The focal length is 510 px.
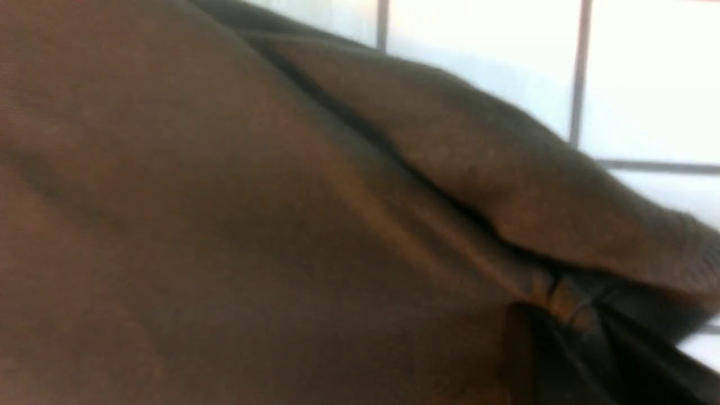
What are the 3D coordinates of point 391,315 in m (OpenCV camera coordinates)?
(0.005, 0.024, 0.117)

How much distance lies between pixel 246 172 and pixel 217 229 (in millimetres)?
15

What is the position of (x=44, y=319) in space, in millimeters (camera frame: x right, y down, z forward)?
(-79, 26, 123)

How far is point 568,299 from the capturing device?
0.108m

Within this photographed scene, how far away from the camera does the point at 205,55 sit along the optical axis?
0.112 m

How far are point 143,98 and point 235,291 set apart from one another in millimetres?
48

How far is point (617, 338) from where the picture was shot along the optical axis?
93 mm

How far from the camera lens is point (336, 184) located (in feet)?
0.373

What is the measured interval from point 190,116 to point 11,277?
5.9 centimetres

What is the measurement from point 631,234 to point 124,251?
11.3 centimetres

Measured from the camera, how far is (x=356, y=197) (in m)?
0.114

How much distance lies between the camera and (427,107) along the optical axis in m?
0.110

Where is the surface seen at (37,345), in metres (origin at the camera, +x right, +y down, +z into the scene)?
(-0.081, 0.033, 0.124)

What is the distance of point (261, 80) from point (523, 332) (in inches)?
2.98

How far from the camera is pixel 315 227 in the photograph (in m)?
0.116

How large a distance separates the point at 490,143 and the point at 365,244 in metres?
0.035

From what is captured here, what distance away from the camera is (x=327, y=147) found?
11.3cm

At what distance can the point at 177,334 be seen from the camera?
12.2 cm
